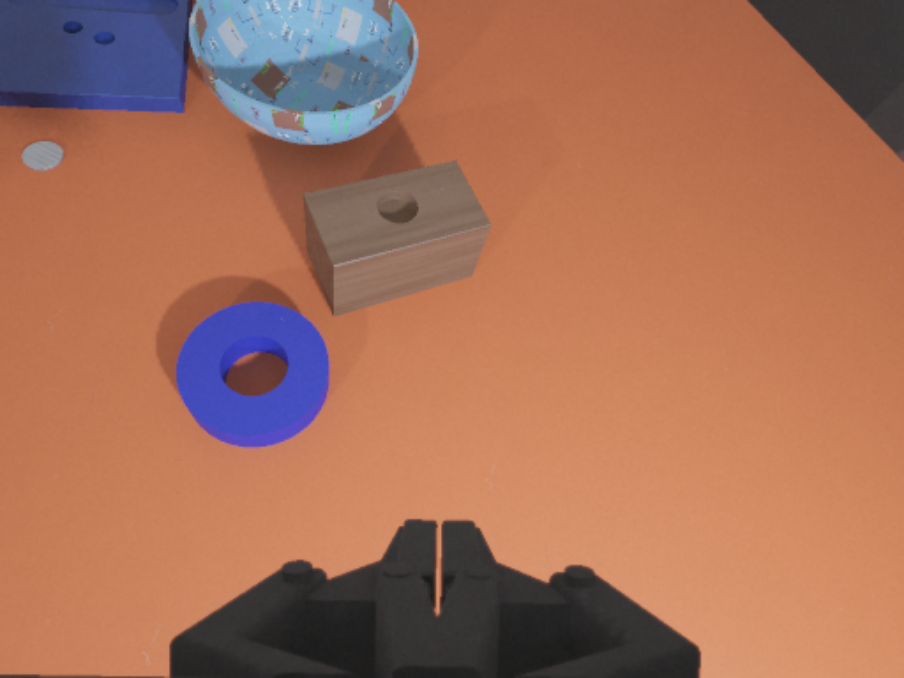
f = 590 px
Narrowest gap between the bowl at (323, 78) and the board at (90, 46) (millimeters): 27
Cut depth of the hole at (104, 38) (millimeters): 5
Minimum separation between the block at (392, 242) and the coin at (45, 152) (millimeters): 150
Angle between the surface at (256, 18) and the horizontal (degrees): 60
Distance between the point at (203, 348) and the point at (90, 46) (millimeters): 229
